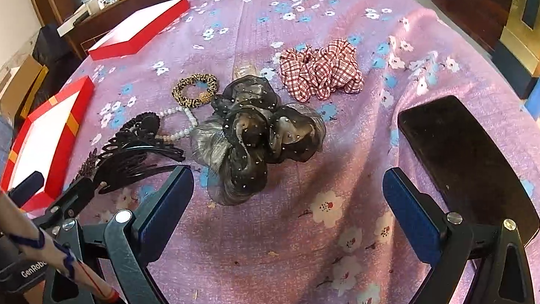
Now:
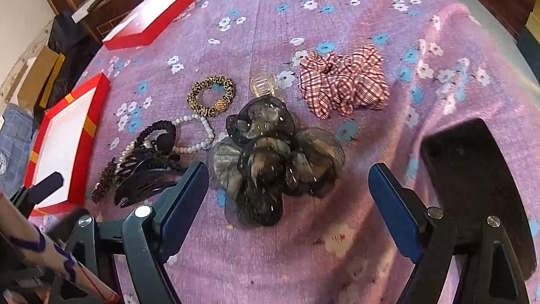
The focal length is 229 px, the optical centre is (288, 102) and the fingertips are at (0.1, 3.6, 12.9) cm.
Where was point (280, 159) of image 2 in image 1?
[263, 121]
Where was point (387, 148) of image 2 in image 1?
[365, 121]
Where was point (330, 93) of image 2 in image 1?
[308, 77]
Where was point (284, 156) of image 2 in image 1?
[267, 120]
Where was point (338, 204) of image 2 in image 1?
[322, 174]
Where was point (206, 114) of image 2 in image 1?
[191, 104]
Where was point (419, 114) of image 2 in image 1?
[393, 96]
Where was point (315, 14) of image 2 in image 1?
[294, 23]
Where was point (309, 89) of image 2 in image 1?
[289, 74]
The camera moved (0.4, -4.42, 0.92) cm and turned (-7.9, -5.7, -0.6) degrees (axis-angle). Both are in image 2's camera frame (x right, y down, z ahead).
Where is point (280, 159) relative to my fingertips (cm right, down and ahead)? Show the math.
Match in image 1: (263, 121)
Lens distortion: small
Corrected for the turn = (263, 121) rotated by (7.9, 5.7, 0.6) degrees = (286, 89)
Disparity in y = 89 − 159 = -70 px
Pixels from centre = 89 − 102 = -13 px
Depth = (focal length × move down − pixels from centre × move ahead) ÷ disparity = (229 × (-4.42) − (-13) × 0.92) ÷ (-70) = (-1012.18 − (-11.96)) ÷ (-70) = -1000.22 ÷ (-70) = 14.3 cm
Right of the camera = (x − centre x) × depth ÷ focal length = (280 − 288) × 14.3 ÷ 229 = -0.5 cm
Down from the camera = (y − centre y) × depth ÷ focal length = (159 − 102) × 14.3 ÷ 229 = 3.6 cm
Offset = (right, down, depth) − fingertips = (-0.5, 3.6, 14.3) − (0.1, 3.6, 12.9) = (-0.6, 0.0, 1.4) cm
Is that point where the fingertips would close? maybe
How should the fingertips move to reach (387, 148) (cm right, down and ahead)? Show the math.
Match in image 1: (365, 121)
Lens distortion: small
Corrected for the turn = (365, 121) rotated by (7.9, 5.7, 0.6) degrees = (391, 90)
Disparity in y = 90 − 148 = -58 px
Pixels from centre = 90 − 102 = -12 px
Depth = (focal length × move down − pixels from centre × move ahead) ÷ disparity = (229 × (-4.42) − (-12) × 0.92) ÷ (-58) = (-1012.18 − (-11.04)) ÷ (-58) = -1001.14 ÷ (-58) = 17.3 cm
Right of the camera ≈ 8.1 cm
Down from the camera ≈ 3.8 cm
Offset = (right, down, depth) − fingertips = (8.1, 3.8, 17.3) − (0.1, 3.6, 12.9) = (8.0, 0.2, 4.4) cm
Is that point where the fingertips would close? no
